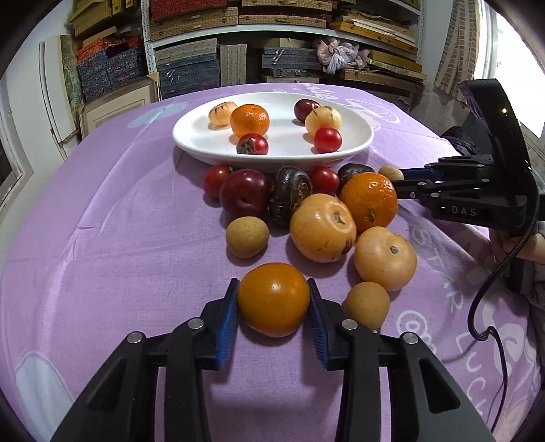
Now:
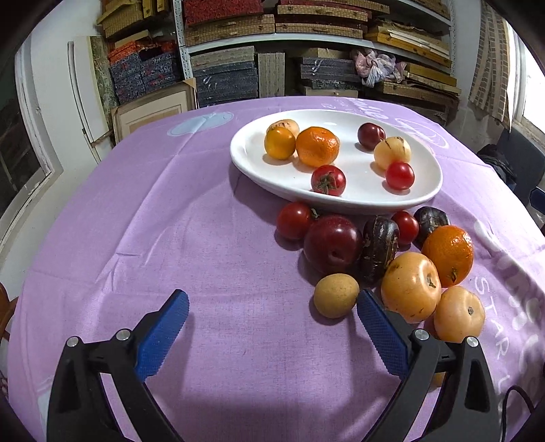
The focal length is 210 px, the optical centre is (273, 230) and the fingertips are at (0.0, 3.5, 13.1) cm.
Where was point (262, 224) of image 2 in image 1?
[195, 189]
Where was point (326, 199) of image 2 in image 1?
[243, 158]
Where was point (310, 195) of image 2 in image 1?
[230, 156]
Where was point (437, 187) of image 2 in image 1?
[363, 144]
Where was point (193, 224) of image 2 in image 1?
[139, 195]
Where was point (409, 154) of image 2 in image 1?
[338, 121]
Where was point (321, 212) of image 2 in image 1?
[240, 171]
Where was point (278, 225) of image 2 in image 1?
[204, 186]
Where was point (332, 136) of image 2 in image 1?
[263, 110]
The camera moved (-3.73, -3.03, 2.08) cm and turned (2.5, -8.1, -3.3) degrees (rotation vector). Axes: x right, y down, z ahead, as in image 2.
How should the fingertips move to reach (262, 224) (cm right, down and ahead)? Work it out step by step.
Match in image 1: (195, 189)
Lens distortion: too large to triangulate
Estimated depth ≈ 18.4 cm
Right of the camera = (x - centre x) · depth / focal length = (262 - 273) · 18.4 / 210 = -1.0 cm
Down from the camera = (y - centre y) · depth / focal length = (224 - 230) · 18.4 / 210 = -0.5 cm
From the fingertips = (right, down, depth) - fingertips = (-1.0, -0.5, 18.4) - (0.0, 3.5, 13.1) = (-1.0, -4.0, 5.3) cm
Between the fingers? no
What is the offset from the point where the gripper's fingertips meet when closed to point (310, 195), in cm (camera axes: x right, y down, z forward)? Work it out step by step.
Match in image 1: (230, 156)
Lens distortion: too large to triangulate
Estimated depth ≈ 14.7 cm
Right of the camera = (x - centre x) · depth / focal length = (310 - 273) · 14.7 / 210 = 2.6 cm
Down from the camera = (y - centre y) · depth / focal length = (195 - 230) · 14.7 / 210 = -2.5 cm
From the fingertips = (right, down, depth) - fingertips = (2.6, -2.5, 14.7) - (0.0, 3.5, 13.1) = (2.6, -6.0, 1.6) cm
Between the fingers? no
